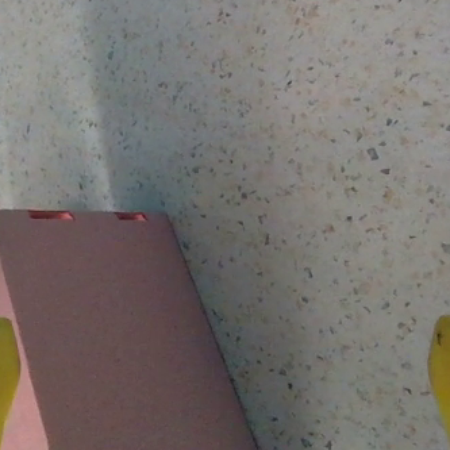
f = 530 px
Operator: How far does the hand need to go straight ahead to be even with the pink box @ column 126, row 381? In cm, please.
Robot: 5.9 cm
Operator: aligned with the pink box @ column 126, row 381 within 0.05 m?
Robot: no
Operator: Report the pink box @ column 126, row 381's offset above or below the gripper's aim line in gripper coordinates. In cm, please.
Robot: down by 8.1 cm
